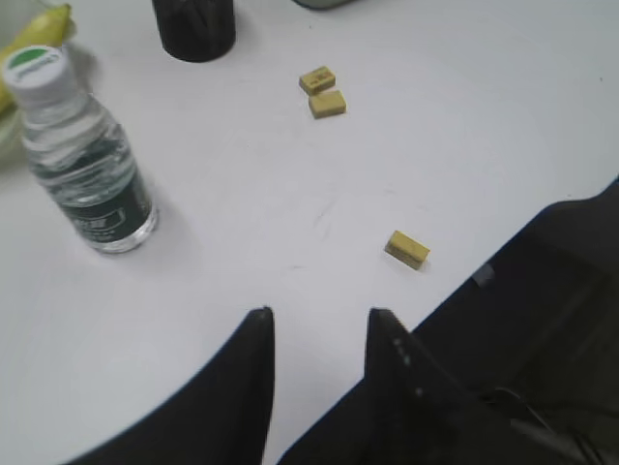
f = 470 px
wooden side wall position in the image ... no wooden side wall in this image
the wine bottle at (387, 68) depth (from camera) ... not in this picture
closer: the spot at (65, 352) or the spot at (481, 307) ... the spot at (65, 352)
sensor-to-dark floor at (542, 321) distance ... 41.5 in
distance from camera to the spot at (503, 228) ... 15.6 in
